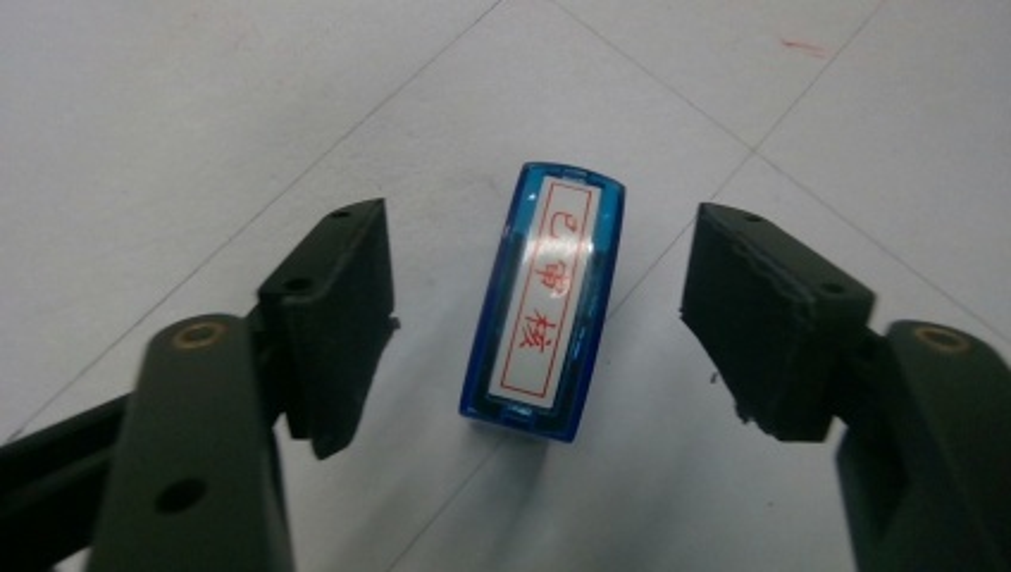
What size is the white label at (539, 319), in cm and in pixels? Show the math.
True size ≈ 3.7 cm
Edges: (519, 401), (574, 184)
Size in the image = sqrt((574 - 519)^2 + (401 - 184)^2) = 224 px
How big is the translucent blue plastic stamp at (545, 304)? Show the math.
True size ≈ 4.5 cm
Edges: (515, 428), (580, 169)
Size in the image = sqrt((580 - 515)^2 + (428 - 169)^2) = 267 px
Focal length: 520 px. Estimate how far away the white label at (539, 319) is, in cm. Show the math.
Depth = focal length * true size / size in the image = 520 * 3.7 / 224 = 8.6 cm
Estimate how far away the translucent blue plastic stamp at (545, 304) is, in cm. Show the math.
Depth = focal length * true size / size in the image = 520 * 4.5 / 267 = 8.8 cm
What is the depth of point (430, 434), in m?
0.130
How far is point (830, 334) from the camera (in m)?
0.072
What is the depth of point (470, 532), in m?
0.124
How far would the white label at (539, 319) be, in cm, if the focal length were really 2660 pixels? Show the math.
Depth = focal length * true size / size in the image = 2660 * 3.7 / 224 = 43.9 cm
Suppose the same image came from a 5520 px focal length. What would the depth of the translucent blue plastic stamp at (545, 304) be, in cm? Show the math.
Depth = focal length * true size / size in the image = 5520 * 4.5 / 267 = 93.0 cm
